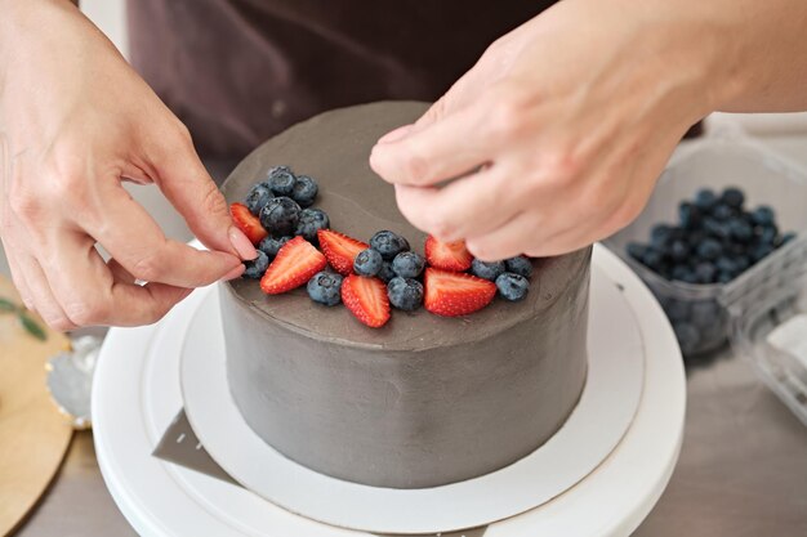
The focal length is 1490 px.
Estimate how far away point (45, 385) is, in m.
0.78
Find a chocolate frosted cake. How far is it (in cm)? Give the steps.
Pixel: (408, 361)
Edges: (226, 195), (527, 453)
Size in pixels = sqrt((527 - 226)^2 + (453 - 195)^2) = 396 px
Real size: about 17.5 cm
Distance = focal length * real size / size in pixels = 1490 * 17.5 / 396 = 65.8 cm
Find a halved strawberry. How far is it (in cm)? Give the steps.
Pixel: (455, 292)
Edges: (426, 290), (494, 295)
Size in pixels = sqrt((494 - 426)^2 + (295 - 290)^2) = 68 px
Real size: about 2.9 cm
Distance = focal length * real size / size in pixels = 1490 * 2.9 / 68 = 63.5 cm
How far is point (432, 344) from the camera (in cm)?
62.5
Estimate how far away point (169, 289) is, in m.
0.64
